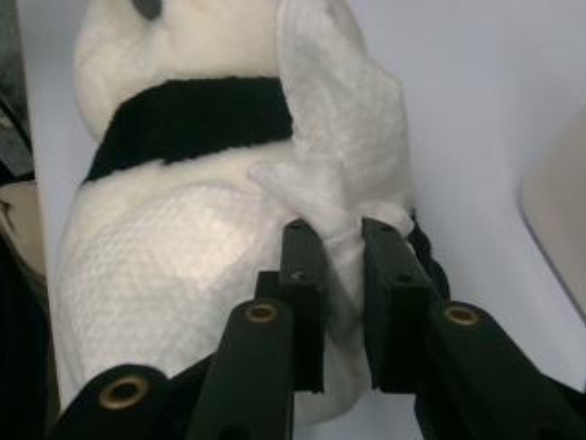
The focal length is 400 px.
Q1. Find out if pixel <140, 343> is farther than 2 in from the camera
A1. yes

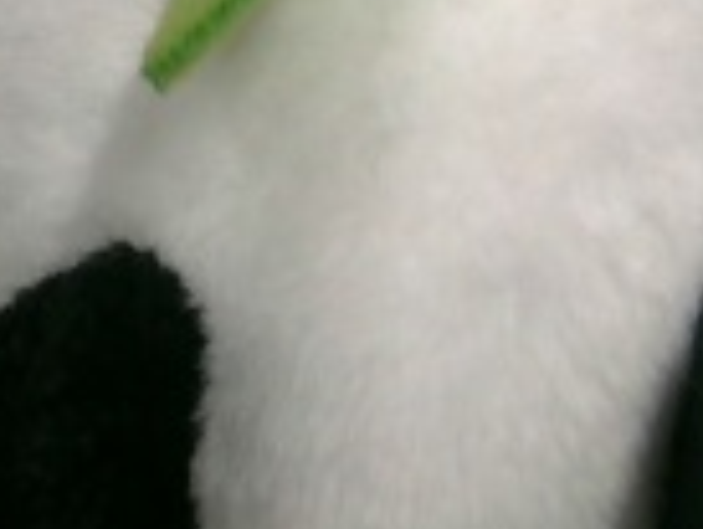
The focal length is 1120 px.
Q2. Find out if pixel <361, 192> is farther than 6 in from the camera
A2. no

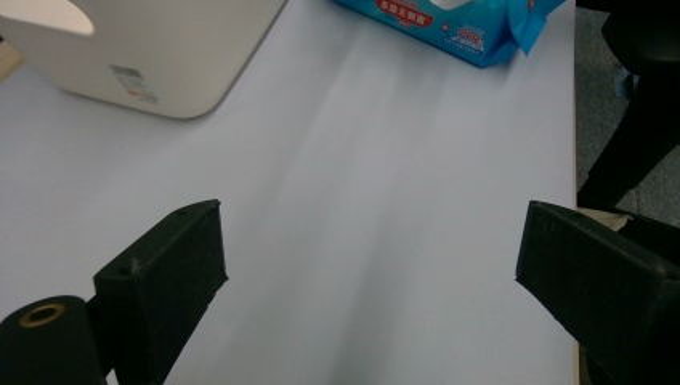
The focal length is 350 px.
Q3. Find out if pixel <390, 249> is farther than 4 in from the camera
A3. yes

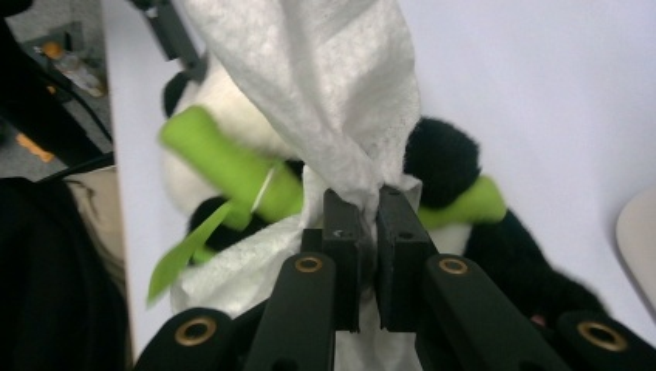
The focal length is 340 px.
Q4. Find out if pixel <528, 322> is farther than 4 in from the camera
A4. no

